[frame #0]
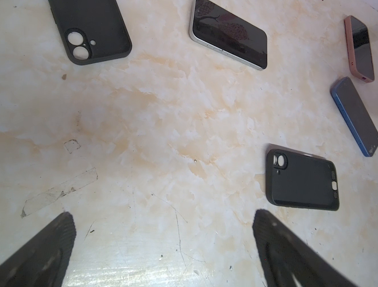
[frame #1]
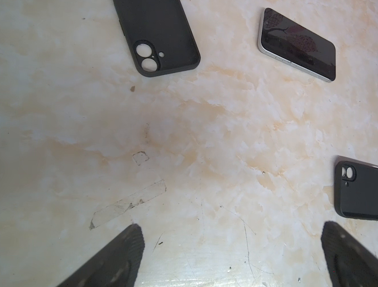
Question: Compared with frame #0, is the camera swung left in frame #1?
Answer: yes

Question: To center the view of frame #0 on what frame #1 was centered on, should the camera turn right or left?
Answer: left

